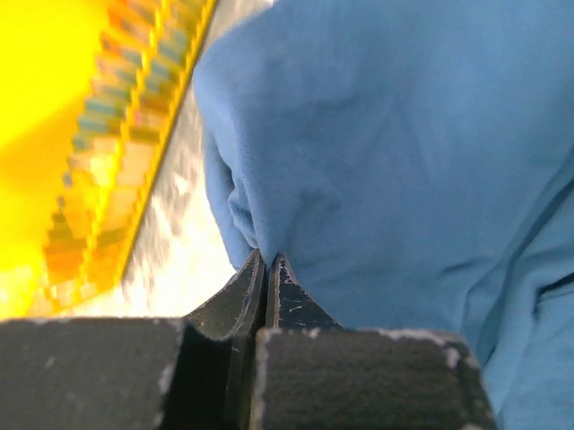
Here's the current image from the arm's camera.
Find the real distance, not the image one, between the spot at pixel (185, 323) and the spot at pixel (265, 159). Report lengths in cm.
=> approx. 14.6 cm
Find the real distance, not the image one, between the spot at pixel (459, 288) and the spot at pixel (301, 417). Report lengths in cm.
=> approx. 23.0 cm
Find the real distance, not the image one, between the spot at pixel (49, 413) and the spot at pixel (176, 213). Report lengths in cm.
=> approx. 34.5 cm
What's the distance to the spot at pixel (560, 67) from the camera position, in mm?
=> approx. 213 mm
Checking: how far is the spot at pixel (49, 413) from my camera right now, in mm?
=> approx. 29 mm
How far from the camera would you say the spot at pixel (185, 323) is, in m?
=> approx. 0.037 m
